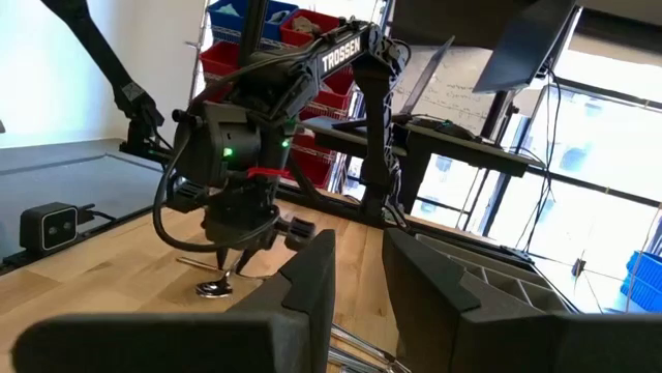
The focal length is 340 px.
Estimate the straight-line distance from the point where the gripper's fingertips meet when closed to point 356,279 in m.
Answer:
0.420

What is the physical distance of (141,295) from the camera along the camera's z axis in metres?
0.357

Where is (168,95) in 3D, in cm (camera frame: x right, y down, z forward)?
(-125.8, -71.2, 259.3)

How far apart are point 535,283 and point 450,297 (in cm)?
64.2

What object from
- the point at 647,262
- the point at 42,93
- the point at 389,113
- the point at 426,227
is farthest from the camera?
the point at 647,262

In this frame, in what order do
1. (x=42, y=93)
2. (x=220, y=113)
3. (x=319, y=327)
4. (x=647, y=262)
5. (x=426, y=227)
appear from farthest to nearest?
(x=647, y=262) > (x=42, y=93) > (x=426, y=227) > (x=220, y=113) > (x=319, y=327)

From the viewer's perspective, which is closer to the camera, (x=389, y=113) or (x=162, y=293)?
(x=162, y=293)

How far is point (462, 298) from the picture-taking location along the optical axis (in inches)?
2.45

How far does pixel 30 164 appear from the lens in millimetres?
2359

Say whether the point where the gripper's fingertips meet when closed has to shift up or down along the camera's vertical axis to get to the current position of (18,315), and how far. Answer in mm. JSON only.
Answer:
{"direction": "down", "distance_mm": 93}

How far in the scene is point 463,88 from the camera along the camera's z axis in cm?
304.5

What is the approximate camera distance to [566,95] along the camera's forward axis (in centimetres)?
338.8

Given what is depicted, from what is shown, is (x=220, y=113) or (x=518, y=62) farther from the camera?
(x=518, y=62)

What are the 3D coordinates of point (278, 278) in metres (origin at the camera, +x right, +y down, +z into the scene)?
(-0.011, 0.018, 0.069)

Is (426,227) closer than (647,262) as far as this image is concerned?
Yes

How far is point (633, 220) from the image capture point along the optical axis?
3385mm

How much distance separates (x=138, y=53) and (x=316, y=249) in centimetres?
307.8

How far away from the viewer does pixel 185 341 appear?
0.112 ft

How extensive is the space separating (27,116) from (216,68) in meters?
1.463

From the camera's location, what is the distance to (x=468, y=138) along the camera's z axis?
1.157 metres

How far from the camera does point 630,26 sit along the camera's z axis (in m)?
3.186

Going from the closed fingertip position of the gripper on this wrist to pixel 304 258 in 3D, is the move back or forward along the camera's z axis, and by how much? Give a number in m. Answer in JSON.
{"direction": "back", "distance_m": 0.028}

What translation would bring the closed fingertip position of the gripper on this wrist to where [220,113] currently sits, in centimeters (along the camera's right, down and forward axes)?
(-11.1, -8.7, 19.9)

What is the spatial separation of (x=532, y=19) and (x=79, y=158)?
10.380 feet

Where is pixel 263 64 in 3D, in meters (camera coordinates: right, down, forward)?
(-0.068, -0.125, 0.340)

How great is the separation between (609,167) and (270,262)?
4.143 meters

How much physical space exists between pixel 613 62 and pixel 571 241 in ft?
5.987
